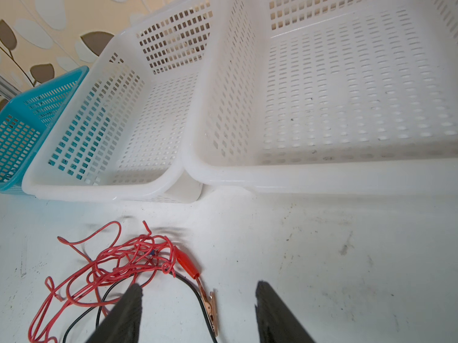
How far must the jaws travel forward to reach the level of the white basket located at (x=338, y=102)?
approximately 19.1 centimeters
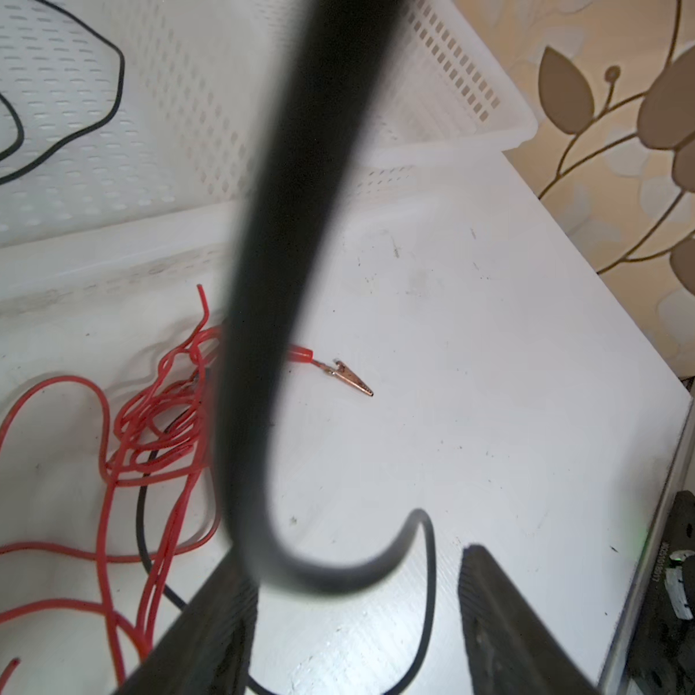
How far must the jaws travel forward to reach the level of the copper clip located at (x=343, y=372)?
approximately 18.1 centimeters
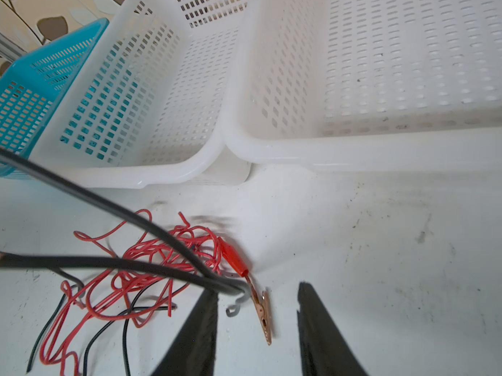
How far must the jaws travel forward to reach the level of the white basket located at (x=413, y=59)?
approximately 19.0 centimeters
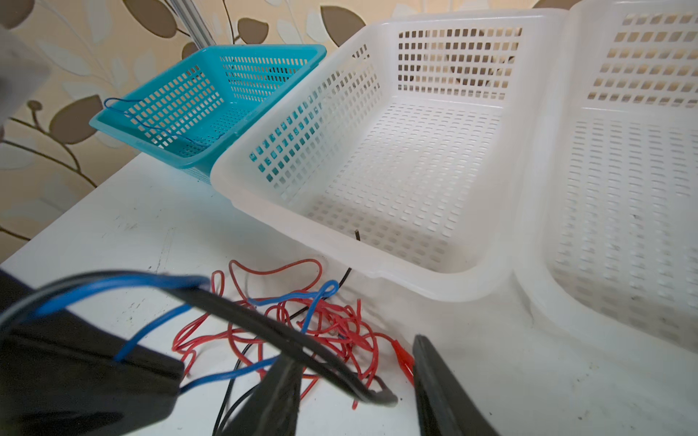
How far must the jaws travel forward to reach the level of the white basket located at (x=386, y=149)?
approximately 28.9 centimeters
